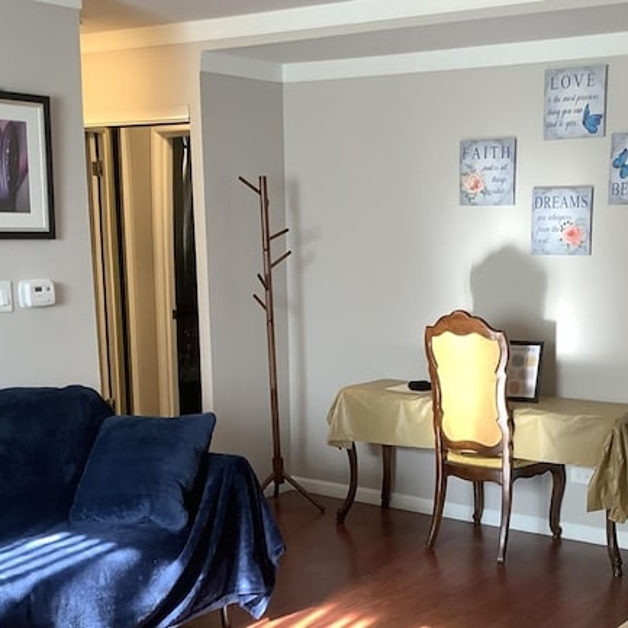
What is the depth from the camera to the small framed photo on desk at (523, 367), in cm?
388.7
